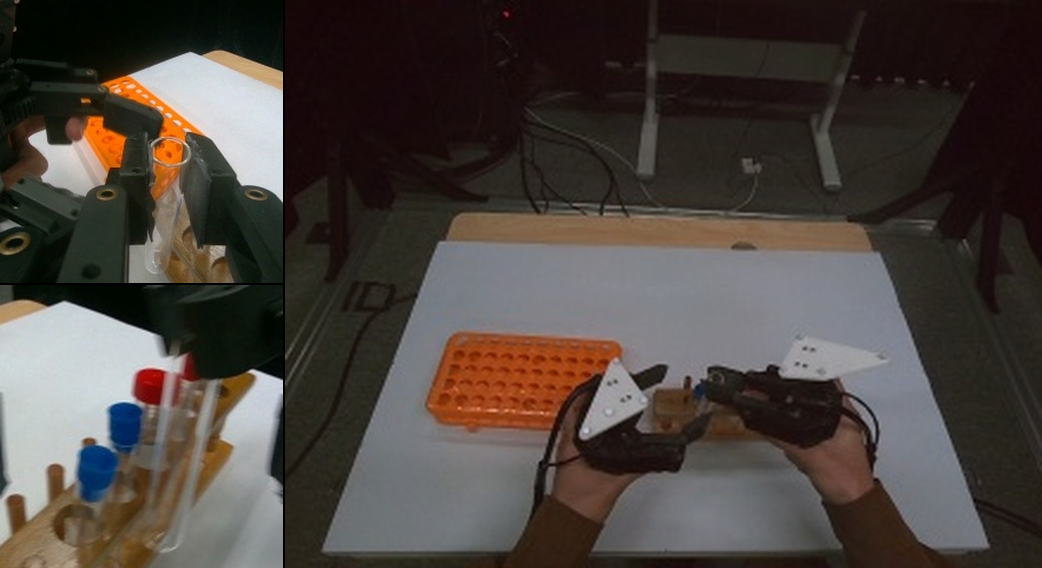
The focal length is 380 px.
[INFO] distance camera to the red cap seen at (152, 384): 183 mm.
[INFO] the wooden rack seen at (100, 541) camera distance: 164 mm.
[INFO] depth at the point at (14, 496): 191 mm.
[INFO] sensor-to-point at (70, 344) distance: 487 mm.
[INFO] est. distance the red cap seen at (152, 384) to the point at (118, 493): 56 mm.
